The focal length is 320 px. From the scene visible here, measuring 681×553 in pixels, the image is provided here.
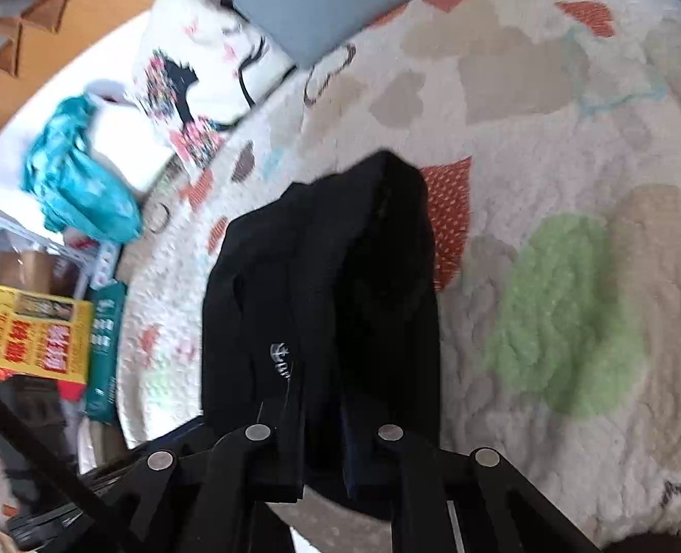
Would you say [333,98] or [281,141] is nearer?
[333,98]

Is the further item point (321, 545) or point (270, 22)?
point (270, 22)

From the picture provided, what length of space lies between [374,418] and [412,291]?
0.226 ft

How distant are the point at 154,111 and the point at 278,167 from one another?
40.0 cm

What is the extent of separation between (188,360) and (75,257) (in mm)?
870

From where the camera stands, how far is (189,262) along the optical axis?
50.7cm

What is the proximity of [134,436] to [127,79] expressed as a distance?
784 mm

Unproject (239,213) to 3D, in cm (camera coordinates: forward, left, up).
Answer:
(42.7, 14.1, 9.0)

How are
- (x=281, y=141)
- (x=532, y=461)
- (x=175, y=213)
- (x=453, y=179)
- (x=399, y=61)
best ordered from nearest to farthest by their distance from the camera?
(x=532, y=461) → (x=453, y=179) → (x=399, y=61) → (x=281, y=141) → (x=175, y=213)

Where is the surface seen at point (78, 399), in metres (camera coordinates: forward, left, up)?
(0.522, 0.621, -0.292)

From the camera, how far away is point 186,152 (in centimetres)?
56.1

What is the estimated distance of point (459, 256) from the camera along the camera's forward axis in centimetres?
17.0

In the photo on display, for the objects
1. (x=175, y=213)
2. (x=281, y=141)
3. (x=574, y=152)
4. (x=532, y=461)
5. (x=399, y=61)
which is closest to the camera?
(x=532, y=461)

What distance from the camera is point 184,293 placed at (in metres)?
0.478

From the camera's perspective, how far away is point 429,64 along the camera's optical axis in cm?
23.1

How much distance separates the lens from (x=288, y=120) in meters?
0.405

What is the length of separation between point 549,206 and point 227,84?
514 millimetres

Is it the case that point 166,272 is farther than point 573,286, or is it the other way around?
point 166,272

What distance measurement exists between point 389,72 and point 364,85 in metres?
0.033

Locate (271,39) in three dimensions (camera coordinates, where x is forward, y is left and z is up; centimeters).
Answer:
(38.2, 9.8, 36.9)

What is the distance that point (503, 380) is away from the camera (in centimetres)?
13.0

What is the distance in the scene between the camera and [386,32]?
0.970 ft

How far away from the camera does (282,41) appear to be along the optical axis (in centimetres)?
37.8
